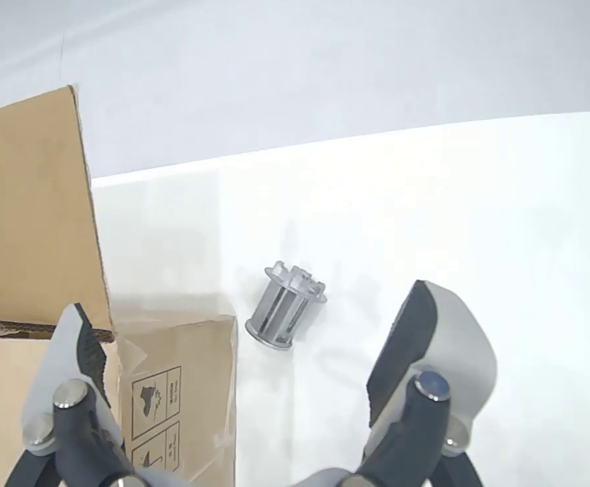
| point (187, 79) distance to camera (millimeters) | 1128 |
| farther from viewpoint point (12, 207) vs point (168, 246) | point (168, 246) |
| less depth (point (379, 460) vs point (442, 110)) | point (379, 460) |
